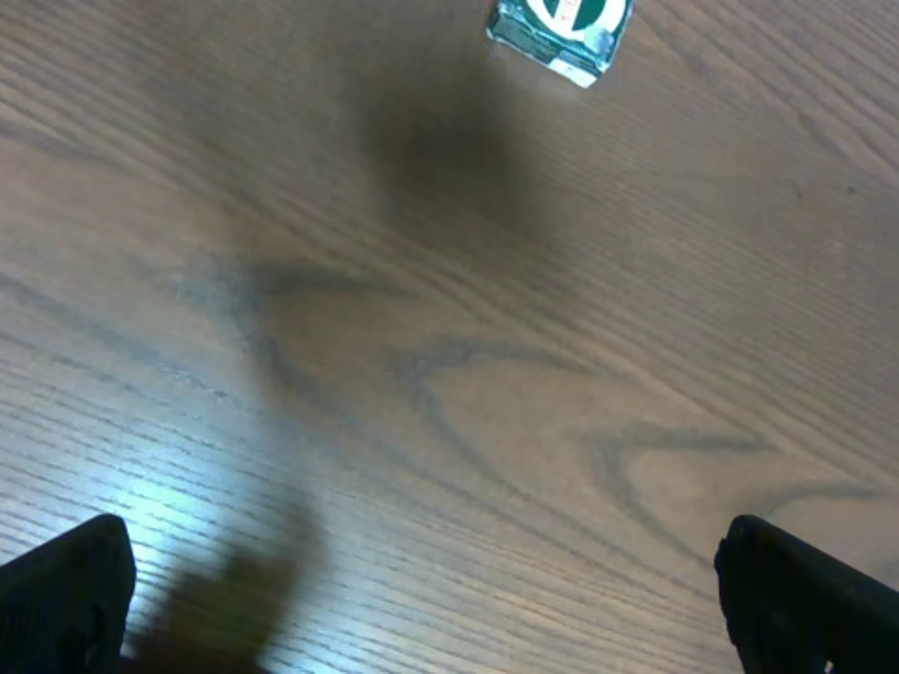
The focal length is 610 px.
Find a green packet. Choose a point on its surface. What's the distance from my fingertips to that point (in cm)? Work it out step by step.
Where the fingertips would meet: pixel (413, 554), depth ≈ 9.5 cm
Green packet: pixel (562, 30), depth ≈ 29.0 cm
Ahead = object depth − fingertip depth = 29.0 − 9.5 = 19.5 cm
Right of the fingertips ≈ 7.0 cm
Down from the fingertips ≈ -18.2 cm
Distance = √(ahead² + right² + down²) = √(19.5² + 7.0² + (-18.2)²) = 27.6 cm
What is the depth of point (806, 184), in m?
0.35
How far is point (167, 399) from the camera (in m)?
0.26
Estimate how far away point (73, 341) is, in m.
0.25
